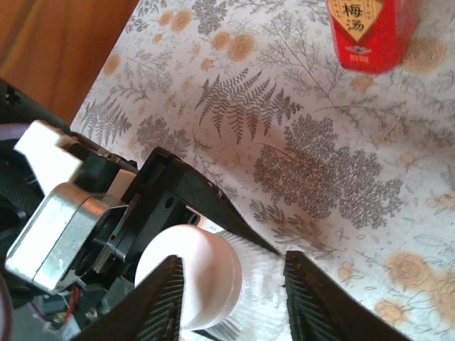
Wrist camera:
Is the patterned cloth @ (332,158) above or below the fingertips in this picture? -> above
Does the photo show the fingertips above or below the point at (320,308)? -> above
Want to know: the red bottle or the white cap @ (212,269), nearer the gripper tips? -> white cap
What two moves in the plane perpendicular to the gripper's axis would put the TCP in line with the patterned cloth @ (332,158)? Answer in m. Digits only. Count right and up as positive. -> [0.105, -0.044]
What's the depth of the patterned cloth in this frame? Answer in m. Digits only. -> 0.287
